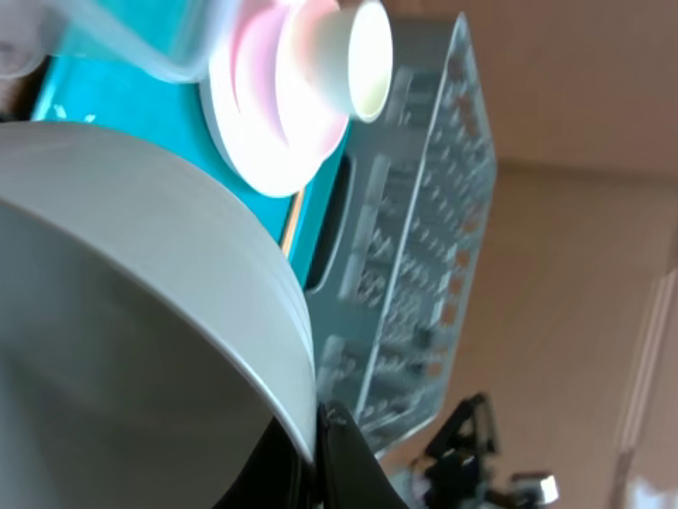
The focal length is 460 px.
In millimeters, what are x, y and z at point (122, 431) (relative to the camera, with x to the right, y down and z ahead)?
(-67, 55, 137)

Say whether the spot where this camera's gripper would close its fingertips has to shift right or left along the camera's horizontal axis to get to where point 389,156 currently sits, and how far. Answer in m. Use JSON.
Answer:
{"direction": "right", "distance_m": 0.057}

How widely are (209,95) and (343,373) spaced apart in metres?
0.28

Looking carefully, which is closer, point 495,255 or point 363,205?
point 363,205

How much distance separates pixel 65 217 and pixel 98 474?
0.10 m

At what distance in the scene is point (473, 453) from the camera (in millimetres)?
510

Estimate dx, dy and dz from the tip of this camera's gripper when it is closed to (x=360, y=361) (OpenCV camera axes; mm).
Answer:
(27, 69, 351)

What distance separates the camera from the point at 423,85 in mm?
473

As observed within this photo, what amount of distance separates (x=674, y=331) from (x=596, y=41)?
2.071ft

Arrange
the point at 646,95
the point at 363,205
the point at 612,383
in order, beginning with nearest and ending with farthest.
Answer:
1. the point at 363,205
2. the point at 646,95
3. the point at 612,383

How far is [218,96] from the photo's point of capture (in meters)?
0.29

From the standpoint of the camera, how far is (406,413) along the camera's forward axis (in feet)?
2.51

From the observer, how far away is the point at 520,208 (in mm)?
1101

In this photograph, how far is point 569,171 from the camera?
3.552ft

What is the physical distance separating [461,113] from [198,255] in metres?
0.66

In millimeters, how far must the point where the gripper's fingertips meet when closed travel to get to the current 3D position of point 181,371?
62

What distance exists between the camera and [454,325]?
2.931ft

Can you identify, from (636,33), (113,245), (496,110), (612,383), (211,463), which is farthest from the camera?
(612,383)

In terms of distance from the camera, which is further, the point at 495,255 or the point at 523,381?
the point at 495,255

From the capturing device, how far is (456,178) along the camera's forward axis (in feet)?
2.37

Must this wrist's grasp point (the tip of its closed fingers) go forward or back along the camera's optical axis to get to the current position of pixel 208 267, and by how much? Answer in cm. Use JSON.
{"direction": "back", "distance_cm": 2.2}

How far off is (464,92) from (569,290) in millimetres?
611

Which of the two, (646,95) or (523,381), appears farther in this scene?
(523,381)

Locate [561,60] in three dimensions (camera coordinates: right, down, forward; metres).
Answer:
(0.335, -0.293, 0.709)

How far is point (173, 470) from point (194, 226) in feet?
0.29

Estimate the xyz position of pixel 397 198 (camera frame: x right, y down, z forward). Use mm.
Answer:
(58, -56, 463)

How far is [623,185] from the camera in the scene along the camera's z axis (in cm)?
104.2
